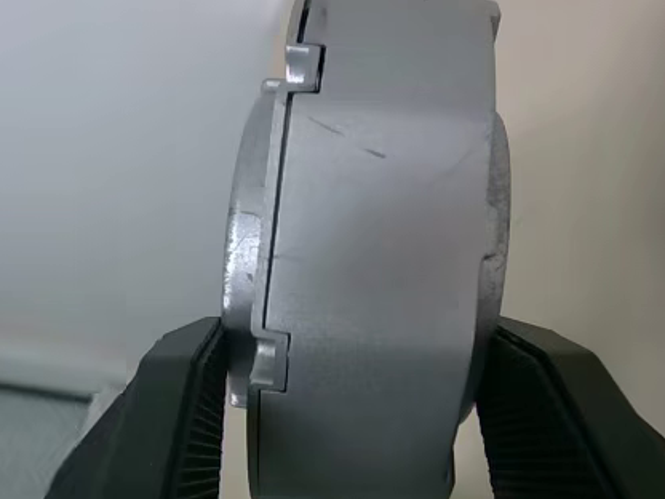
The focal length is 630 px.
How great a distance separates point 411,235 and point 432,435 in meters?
0.027

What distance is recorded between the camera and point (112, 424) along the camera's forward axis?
0.226ft

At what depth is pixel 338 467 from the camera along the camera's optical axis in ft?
0.292

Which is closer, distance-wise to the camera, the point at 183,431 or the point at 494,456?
the point at 183,431

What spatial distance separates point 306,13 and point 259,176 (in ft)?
0.090

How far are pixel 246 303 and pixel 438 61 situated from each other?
1.76 inches

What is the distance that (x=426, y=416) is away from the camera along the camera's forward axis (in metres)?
0.085

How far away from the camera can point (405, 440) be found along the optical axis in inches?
3.39

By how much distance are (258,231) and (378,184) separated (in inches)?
0.71

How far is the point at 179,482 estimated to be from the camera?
62 mm

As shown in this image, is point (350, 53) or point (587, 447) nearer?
point (587, 447)

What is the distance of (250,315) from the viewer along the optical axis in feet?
0.290

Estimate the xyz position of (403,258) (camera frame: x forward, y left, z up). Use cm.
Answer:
(8.4, -0.9, -0.1)

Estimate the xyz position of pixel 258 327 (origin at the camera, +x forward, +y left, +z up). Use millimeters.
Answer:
(83, 10, -10)

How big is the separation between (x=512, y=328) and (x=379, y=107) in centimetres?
3.7

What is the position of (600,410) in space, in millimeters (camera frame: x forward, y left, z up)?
(71, -29, -18)

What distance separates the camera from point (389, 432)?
3.39 inches

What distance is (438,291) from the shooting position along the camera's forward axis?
8.3 centimetres

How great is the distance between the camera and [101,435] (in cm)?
6.8
